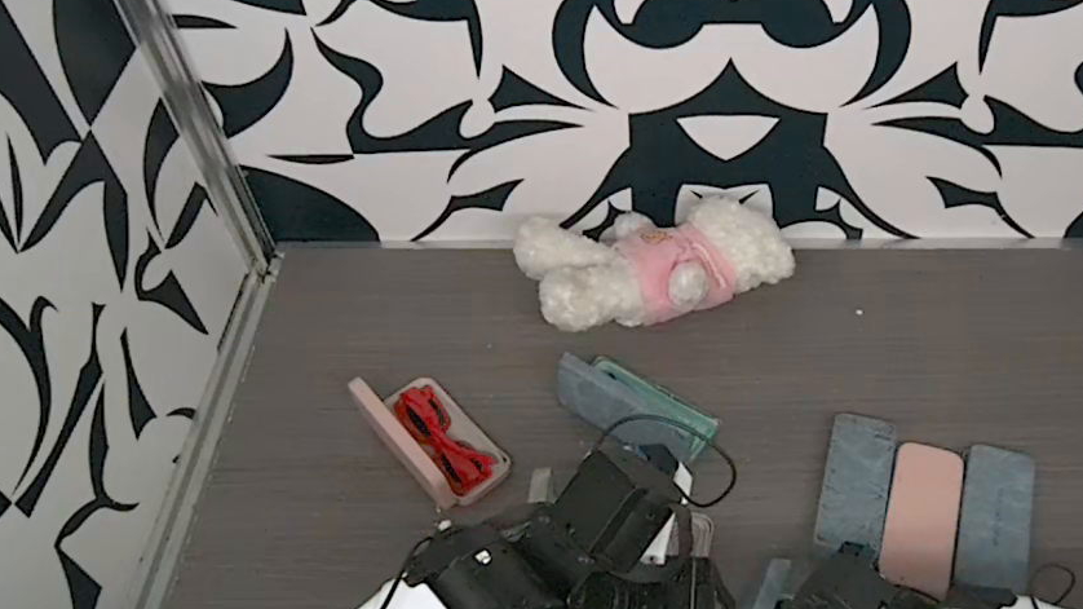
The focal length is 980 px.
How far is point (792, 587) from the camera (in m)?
0.731
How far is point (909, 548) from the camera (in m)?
0.940
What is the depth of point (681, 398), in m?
1.058
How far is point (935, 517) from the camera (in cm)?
95.9
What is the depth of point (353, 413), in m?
1.039
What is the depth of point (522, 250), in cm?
111.2
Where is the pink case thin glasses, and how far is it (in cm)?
(919, 544), 94.2 cm
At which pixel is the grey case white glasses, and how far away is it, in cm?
(861, 448), 100.5 cm
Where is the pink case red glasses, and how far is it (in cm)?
(421, 419), 102.9 cm
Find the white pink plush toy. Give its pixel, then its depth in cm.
(640, 268), 107.9 cm
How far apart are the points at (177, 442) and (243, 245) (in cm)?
26.7
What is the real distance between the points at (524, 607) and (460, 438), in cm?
52.2
